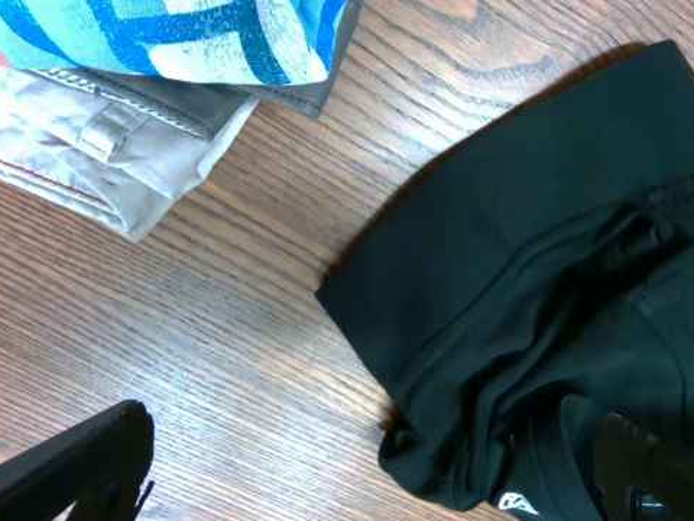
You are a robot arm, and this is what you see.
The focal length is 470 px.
- State whether the dark cloth at <573, 287> appears left or right of the gripper. Tell me briefly.
- That's right.
- How far is the dark cloth at <573, 287> in front of your fingers, counting only the direction they point? [metres] Tell me briefly.
- 0.116 m along the approach axis.
